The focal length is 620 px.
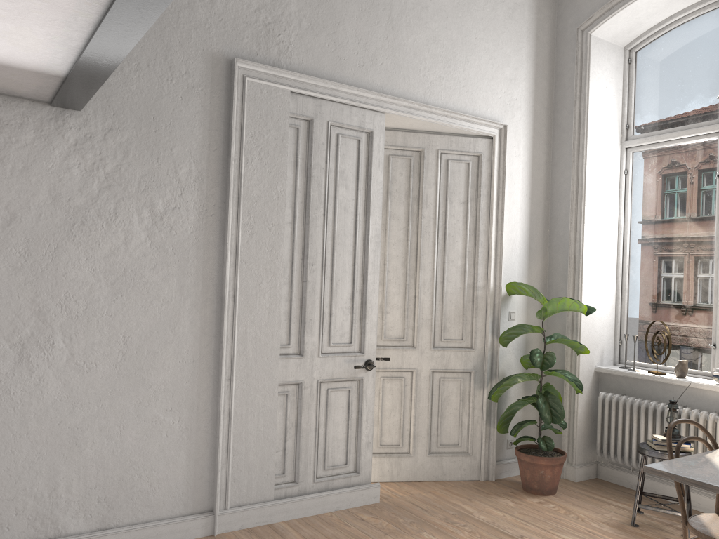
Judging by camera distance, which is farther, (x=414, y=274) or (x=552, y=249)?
(x=552, y=249)

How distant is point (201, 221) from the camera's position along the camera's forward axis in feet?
12.4

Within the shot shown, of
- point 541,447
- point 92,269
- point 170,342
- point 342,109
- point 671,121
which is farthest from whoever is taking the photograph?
point 671,121

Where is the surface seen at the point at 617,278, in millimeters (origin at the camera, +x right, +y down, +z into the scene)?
(2249, 30, 5427)

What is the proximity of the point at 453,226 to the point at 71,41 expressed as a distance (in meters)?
3.30

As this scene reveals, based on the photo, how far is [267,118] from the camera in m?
4.00

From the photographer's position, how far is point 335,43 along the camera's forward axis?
14.0 ft

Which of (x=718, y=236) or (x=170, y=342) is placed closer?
(x=170, y=342)

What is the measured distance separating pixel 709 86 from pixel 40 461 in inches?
209

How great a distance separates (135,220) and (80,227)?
298mm

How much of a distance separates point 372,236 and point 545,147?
6.60 feet

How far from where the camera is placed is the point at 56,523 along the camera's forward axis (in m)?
3.35

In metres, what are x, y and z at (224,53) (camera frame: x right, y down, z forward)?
(-0.83, -1.36, 3.84)

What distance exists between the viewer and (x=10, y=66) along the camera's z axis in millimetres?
2729

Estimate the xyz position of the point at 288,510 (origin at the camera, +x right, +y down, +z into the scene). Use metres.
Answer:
(-0.46, 1.55, 4.08)

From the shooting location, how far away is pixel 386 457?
195 inches

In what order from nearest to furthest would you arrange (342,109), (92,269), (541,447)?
(92,269)
(342,109)
(541,447)

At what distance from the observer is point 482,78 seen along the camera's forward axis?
503 cm

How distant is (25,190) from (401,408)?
122 inches

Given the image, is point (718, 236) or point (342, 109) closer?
point (342, 109)

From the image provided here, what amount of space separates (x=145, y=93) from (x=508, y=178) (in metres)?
2.98

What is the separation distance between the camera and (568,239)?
5318 millimetres

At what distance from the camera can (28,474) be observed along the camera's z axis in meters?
3.27
